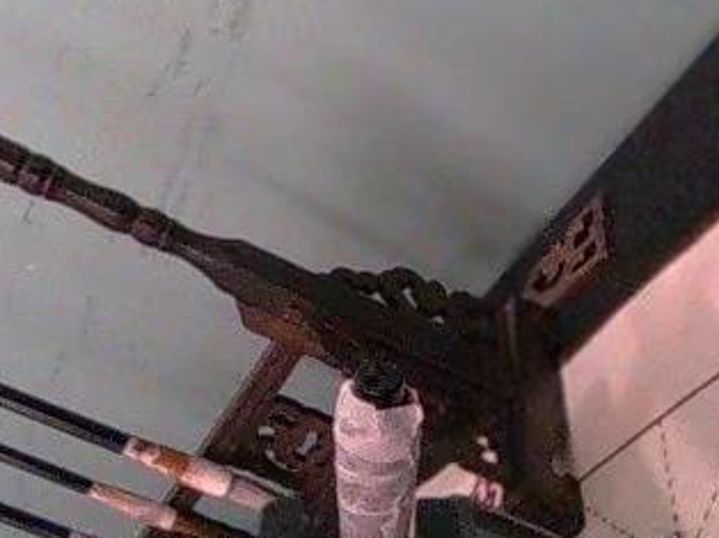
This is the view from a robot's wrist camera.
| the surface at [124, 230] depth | 29 cm. |
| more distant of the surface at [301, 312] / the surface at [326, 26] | The surface at [326, 26]. |
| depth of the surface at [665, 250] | 31 cm. |
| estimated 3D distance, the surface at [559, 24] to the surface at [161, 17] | 16 cm. |
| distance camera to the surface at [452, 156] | 40 cm. |
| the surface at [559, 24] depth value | 35 cm. |
